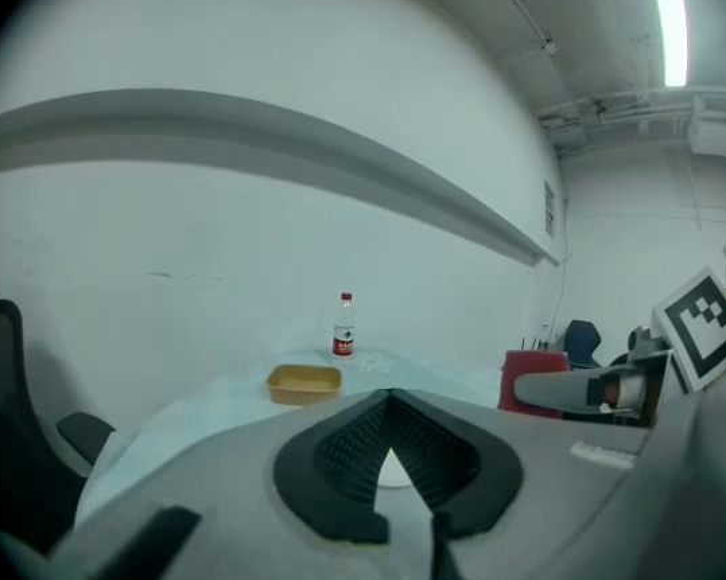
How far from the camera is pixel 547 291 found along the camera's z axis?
1.943 m

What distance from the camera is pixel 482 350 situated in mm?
1334

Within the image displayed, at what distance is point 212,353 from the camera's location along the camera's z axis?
1.903 feet

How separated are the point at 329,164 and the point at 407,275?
572 mm

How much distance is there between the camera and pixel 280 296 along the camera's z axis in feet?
2.223

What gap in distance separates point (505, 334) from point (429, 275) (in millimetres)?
1147

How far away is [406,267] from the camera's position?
91.5 cm

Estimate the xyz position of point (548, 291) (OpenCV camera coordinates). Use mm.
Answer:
(2321, 6, 1962)

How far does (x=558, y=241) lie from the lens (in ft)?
5.744

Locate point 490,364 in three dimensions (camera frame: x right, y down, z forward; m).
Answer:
(1.052, 0.619, 1.434)

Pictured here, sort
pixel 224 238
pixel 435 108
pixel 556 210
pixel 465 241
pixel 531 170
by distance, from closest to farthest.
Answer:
pixel 224 238 < pixel 435 108 < pixel 465 241 < pixel 531 170 < pixel 556 210

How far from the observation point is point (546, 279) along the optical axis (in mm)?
1849

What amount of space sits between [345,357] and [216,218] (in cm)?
60.1

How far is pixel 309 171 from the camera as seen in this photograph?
0.677 metres

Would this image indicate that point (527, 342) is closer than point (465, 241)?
No

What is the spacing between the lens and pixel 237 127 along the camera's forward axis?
0.537 metres

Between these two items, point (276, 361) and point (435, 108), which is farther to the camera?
point (435, 108)

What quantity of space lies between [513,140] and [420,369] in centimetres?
173.3

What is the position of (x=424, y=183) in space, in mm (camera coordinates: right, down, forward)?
(279, -497, 853)

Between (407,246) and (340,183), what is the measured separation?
40.1cm

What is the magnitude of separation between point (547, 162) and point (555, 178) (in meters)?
0.343

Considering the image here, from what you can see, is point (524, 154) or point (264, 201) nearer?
point (264, 201)

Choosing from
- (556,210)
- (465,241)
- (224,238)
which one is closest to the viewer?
(224,238)
